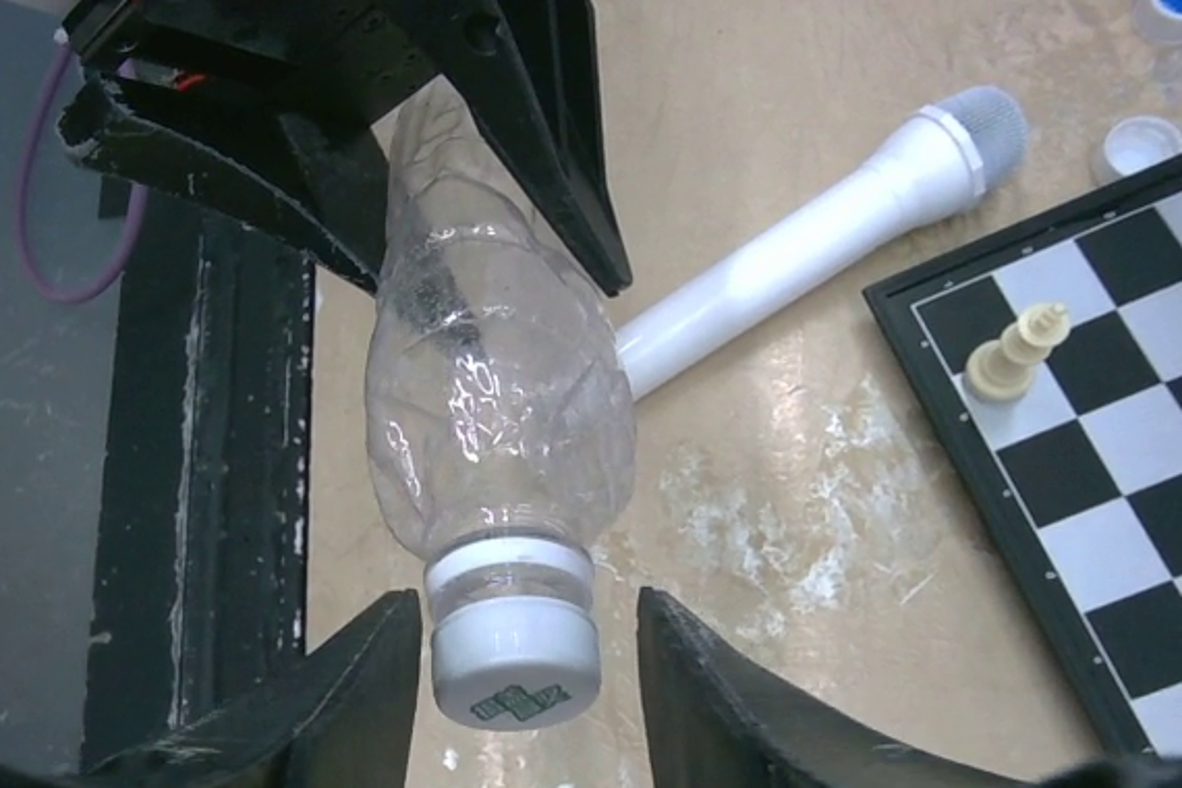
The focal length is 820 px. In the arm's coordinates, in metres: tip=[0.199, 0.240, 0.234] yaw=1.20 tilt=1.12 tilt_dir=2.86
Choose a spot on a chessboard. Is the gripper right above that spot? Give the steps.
Chessboard: pixel (1068, 467)
Going straight down, the gripper lands at: (527, 608)
Offset right in the picture ~ 0.183 m
Offset up in the picture ~ 0.075 m
Picture right, in the arm's axes = (cos(yaw), sin(yaw)) = (cos(1.20), sin(1.20)) = (0.362, 0.932)
Picture up, in the arm's axes = (-sin(yaw), cos(yaw)) = (-0.932, 0.362)
Move = offset right * picture right + offset up * picture up = 0.183 * (0.362, 0.932) + 0.075 * (-0.932, 0.362) = (-0.004, 0.198) m
New position = tip + move = (0.199, 0.240) + (-0.004, 0.198) = (0.195, 0.438) m
Length of the move = sqrt((-0.004)**2 + 0.198**2) = 0.198 m
Lined up (within 0.02 m)? 0.198 >= 0.02, so no
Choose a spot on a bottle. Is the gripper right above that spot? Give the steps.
Bottle: pixel (498, 384)
Going straight down, the gripper lands at: (527, 608)
Offset right in the picture ~ -0.004 m
Offset up in the picture ~ 0.041 m
Picture right, in the arm's axes = (cos(yaw), sin(yaw)) = (cos(1.20), sin(1.20)) = (0.362, 0.932)
Picture up, in the arm's axes = (-sin(yaw), cos(yaw)) = (-0.932, 0.362)
Move = offset right * picture right + offset up * picture up = -0.004 * (0.362, 0.932) + 0.041 * (-0.932, 0.362) = (-0.040, 0.011) m
New position = tip + move = (0.199, 0.240) + (-0.040, 0.011) = (0.159, 0.251) m
Length of the move = sqrt((-0.040)**2 + 0.011**2) = 0.041 m
Lined up (within 0.02 m)? 0.041 >= 0.02, so no
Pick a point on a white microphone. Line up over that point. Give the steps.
White microphone: pixel (959, 146)
Going straight down, the gripper lands at: (527, 608)
Offset right in the picture ~ 0.148 m
Offset up in the picture ~ 0.207 m
Picture right, in the arm's axes = (cos(yaw), sin(yaw)) = (cos(1.20), sin(1.20)) = (0.362, 0.932)
Picture up, in the arm's axes = (-sin(yaw), cos(yaw)) = (-0.932, 0.362)
Move = offset right * picture right + offset up * picture up = 0.148 * (0.362, 0.932) + 0.207 * (-0.932, 0.362) = (-0.139, 0.213) m
New position = tip + move = (0.199, 0.240) + (-0.139, 0.213) = (0.060, 0.453) m
Length of the move = sqrt((-0.139)**2 + 0.213**2) = 0.254 m
Already lined up (within 0.02 m)? 0.254 >= 0.02, so no
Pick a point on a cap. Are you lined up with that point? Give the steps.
Cap: pixel (1137, 144)
Going straight down, the gripper lands at: (527, 608)
Offset right in the picture ~ 0.232 m
Offset up in the picture ~ 0.222 m
Picture right, in the arm's axes = (cos(yaw), sin(yaw)) = (cos(1.20), sin(1.20)) = (0.362, 0.932)
Picture up, in the arm's axes = (-sin(yaw), cos(yaw)) = (-0.932, 0.362)
Move = offset right * picture right + offset up * picture up = 0.232 * (0.362, 0.932) + 0.222 * (-0.932, 0.362) = (-0.123, 0.297) m
New position = tip + move = (0.199, 0.240) + (-0.123, 0.297) = (0.076, 0.537) m
Length of the move = sqrt((-0.123)**2 + 0.297**2) = 0.321 m
Lined up (within 0.02 m)? 0.321 >= 0.02, so no
